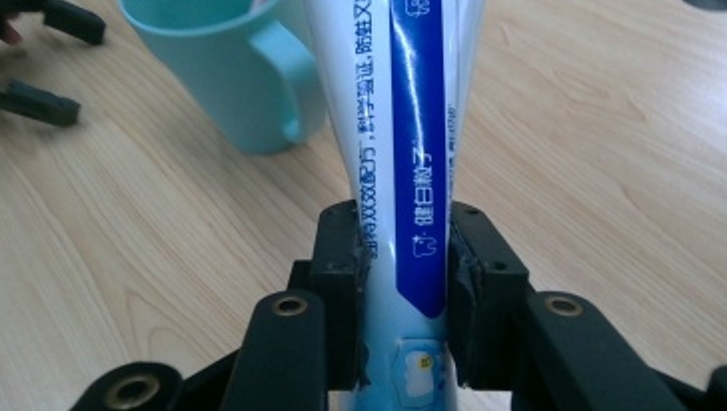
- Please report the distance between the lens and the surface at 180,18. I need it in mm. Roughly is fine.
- approx. 242 mm
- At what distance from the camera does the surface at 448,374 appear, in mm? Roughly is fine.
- approx. 83 mm
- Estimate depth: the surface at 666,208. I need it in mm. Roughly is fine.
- approx. 229 mm
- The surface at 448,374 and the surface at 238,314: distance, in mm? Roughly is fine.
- approx. 167 mm
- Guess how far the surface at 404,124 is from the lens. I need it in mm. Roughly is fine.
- approx. 80 mm
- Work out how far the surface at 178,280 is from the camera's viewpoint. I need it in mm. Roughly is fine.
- approx. 240 mm
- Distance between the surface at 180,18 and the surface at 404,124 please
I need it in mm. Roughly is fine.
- approx. 215 mm
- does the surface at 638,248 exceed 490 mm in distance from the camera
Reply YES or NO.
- NO
